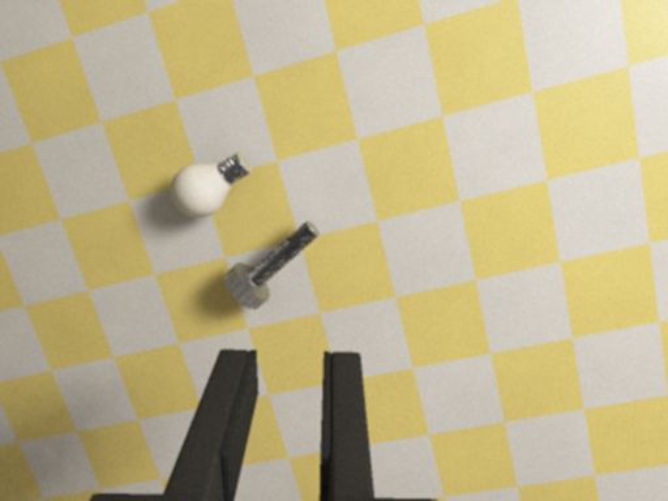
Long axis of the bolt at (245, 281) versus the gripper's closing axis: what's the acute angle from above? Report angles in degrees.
43
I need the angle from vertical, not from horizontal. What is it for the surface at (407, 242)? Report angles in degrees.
90
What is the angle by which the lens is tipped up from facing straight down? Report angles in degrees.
14
